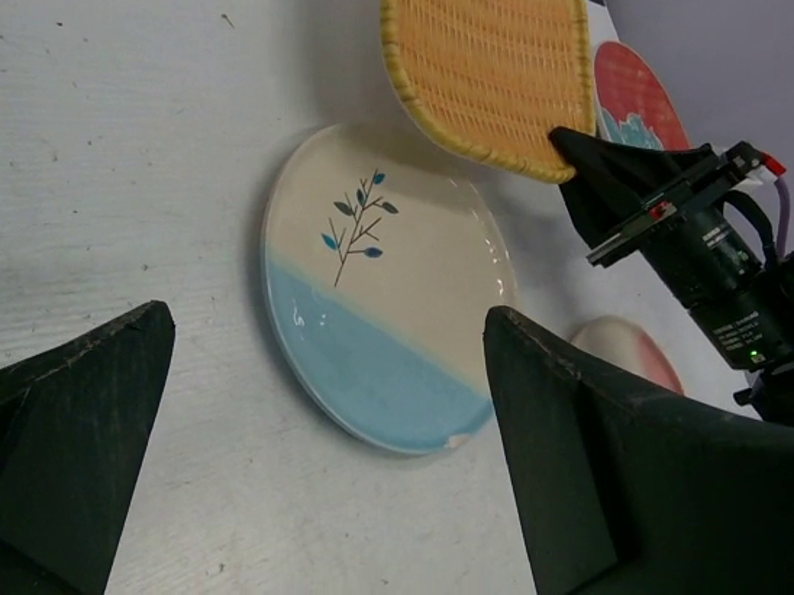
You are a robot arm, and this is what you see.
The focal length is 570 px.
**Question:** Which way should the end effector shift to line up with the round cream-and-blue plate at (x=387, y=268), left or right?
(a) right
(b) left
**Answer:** (a) right

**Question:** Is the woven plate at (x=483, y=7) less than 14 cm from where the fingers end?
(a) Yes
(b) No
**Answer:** (b) No

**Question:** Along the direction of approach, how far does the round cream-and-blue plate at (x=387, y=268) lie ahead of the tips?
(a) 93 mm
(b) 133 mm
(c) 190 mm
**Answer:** (b) 133 mm

